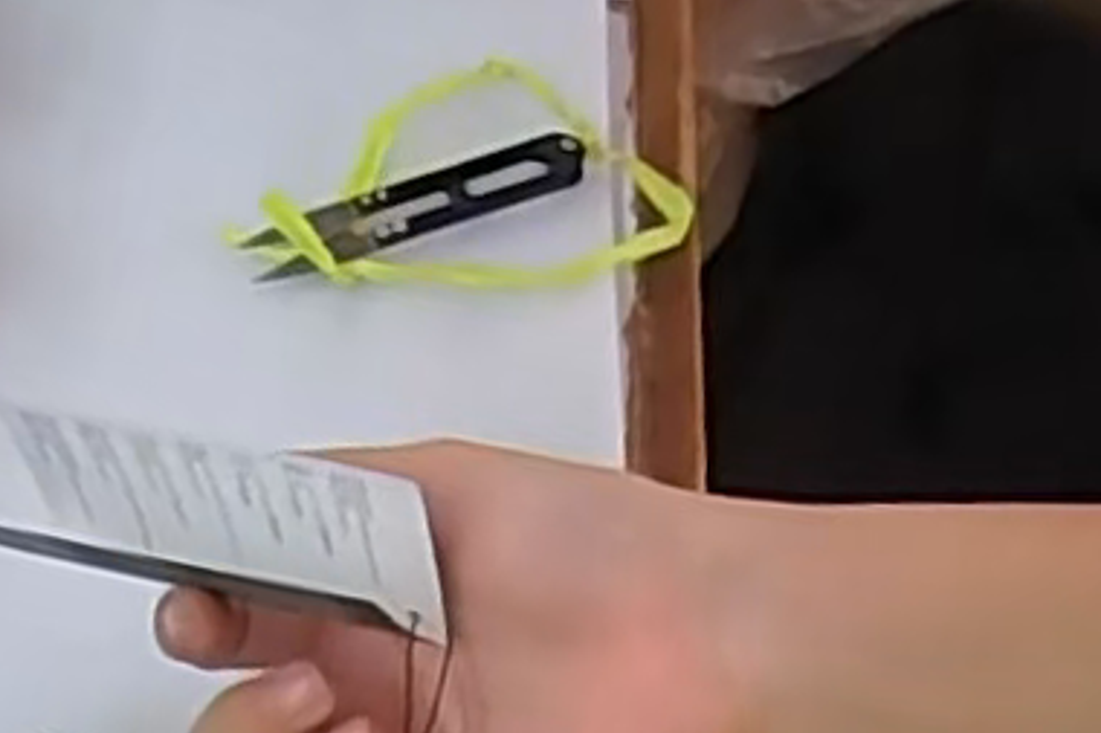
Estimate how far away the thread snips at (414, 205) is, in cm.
53.4
